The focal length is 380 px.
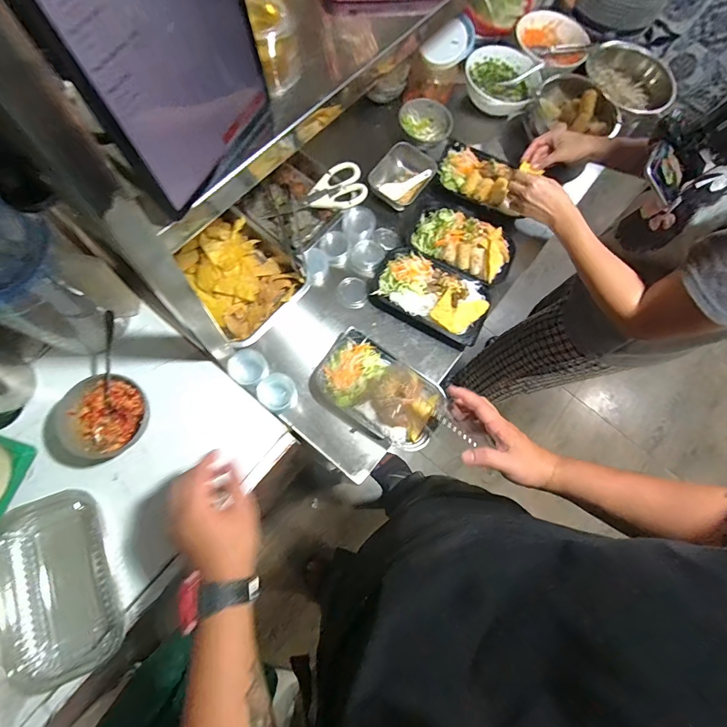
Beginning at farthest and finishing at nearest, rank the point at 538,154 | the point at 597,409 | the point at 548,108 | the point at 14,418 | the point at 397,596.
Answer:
the point at 597,409 > the point at 548,108 > the point at 538,154 > the point at 14,418 > the point at 397,596

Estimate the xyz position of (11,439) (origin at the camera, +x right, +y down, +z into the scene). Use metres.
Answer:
(-0.510, 0.110, 0.552)

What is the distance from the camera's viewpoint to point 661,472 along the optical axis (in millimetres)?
1669

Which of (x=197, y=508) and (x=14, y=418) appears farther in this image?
(x=14, y=418)

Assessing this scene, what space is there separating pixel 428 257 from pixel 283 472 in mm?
1044

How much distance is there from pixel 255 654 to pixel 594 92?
3.894ft

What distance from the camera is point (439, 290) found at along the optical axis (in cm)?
71.0

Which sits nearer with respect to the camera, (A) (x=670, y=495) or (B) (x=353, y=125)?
(A) (x=670, y=495)

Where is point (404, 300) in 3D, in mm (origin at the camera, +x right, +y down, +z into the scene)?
(78, -118, 712)

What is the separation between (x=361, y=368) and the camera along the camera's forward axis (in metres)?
0.654

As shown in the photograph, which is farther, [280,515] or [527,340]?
[280,515]

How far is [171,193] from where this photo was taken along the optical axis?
312mm

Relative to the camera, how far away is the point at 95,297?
0.524 m

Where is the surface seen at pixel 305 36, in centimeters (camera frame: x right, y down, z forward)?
(-9.6, -54.3, 63.1)

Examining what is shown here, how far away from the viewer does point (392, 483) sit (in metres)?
1.443

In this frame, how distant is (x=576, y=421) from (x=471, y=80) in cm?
134.9

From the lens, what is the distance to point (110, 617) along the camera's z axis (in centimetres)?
47.9

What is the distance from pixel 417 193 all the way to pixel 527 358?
0.504 meters

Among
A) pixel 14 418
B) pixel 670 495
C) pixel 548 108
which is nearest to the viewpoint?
pixel 670 495

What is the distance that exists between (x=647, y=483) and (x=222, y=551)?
0.461m

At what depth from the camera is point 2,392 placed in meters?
0.538

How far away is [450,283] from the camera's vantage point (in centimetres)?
70.7

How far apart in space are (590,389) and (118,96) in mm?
1850
